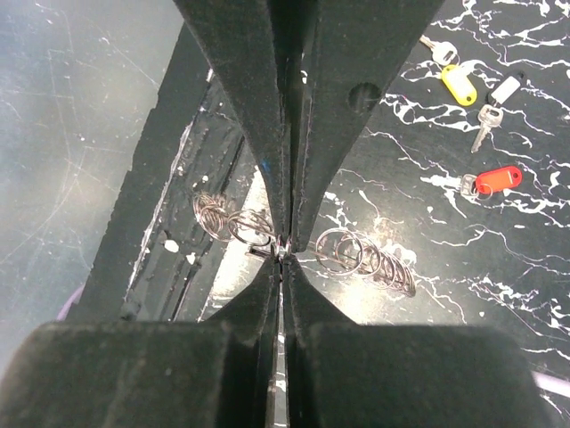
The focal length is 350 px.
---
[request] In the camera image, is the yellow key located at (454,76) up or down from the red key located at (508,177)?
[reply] up
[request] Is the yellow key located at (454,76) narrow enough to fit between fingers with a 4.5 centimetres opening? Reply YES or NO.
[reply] YES
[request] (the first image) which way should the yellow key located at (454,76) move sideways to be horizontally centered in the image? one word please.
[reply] left
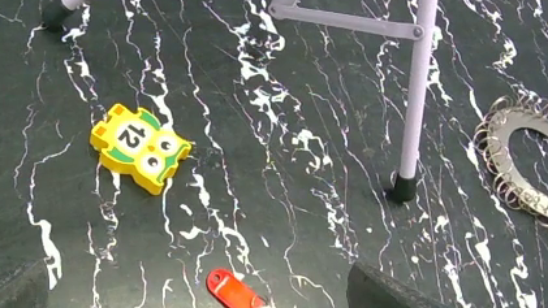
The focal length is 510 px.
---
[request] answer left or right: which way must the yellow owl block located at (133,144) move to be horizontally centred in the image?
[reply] right
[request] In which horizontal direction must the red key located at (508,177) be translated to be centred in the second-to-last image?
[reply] left
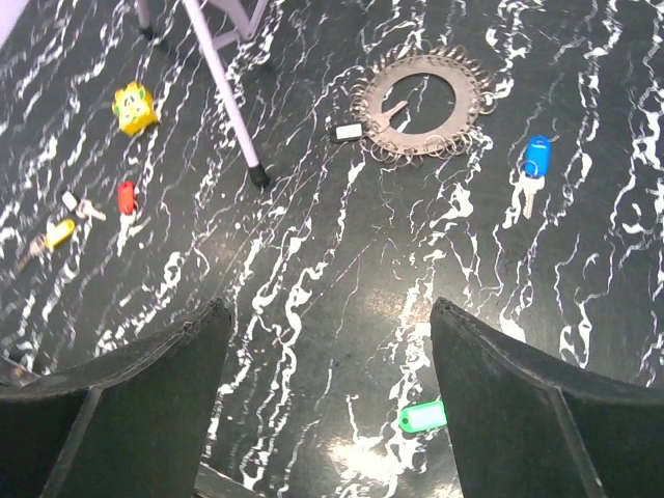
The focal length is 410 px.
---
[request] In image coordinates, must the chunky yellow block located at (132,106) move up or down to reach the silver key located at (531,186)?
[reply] down
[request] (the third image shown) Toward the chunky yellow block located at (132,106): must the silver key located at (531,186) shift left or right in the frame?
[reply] left
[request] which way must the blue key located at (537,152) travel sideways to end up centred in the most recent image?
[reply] left
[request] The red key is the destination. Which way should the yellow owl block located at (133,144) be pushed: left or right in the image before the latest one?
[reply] right
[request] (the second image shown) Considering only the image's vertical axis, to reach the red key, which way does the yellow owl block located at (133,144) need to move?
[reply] down
